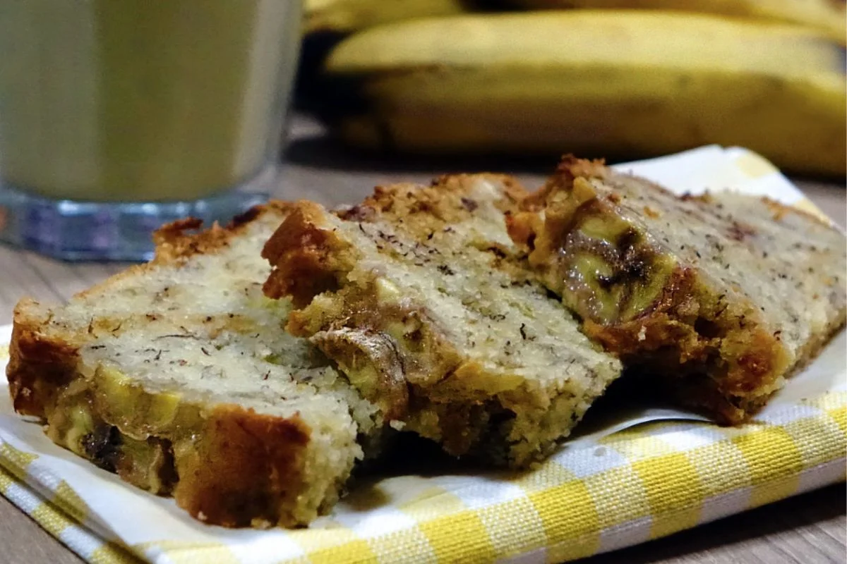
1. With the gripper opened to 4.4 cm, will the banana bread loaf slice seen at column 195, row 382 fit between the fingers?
no
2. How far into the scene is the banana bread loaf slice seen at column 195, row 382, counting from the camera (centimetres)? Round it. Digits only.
28
